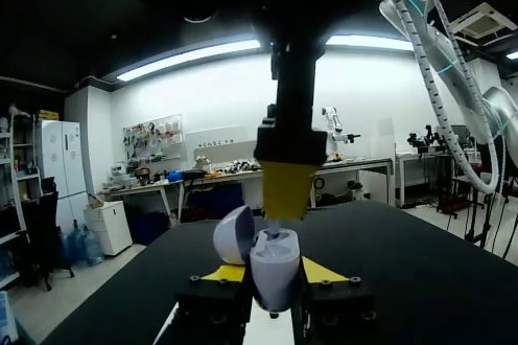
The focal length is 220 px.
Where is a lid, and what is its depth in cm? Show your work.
Location: (233, 232)
Opposite edges: (234, 209), (234, 265)
Size in pixels = 265 - 209 = 56 px
Physical size ≈ 2.8 cm
Depth = focal length × physical size / size in pixels = 220 × 2.8 / 56 = 11.0 cm
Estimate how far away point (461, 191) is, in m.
2.488
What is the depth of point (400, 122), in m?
3.027
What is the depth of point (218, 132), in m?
3.037
